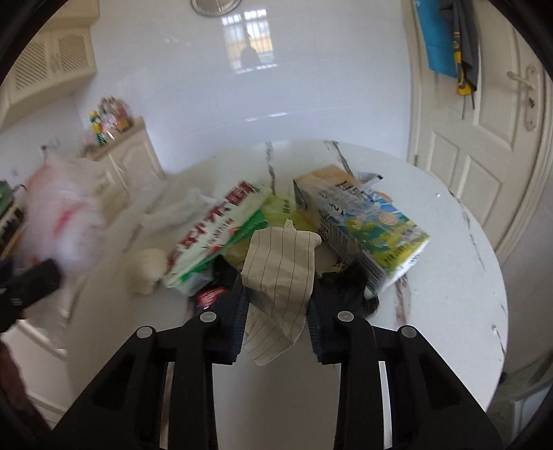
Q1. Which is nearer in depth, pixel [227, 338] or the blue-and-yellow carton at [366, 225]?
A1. Pixel [227, 338]

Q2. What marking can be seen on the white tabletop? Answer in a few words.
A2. dark, vein-like streaks

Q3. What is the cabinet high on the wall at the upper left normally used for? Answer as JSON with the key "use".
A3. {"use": "storing household items"}

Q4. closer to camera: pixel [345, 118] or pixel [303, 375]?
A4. Pixel [303, 375]

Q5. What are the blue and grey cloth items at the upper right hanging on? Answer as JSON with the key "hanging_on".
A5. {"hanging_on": "a white door"}

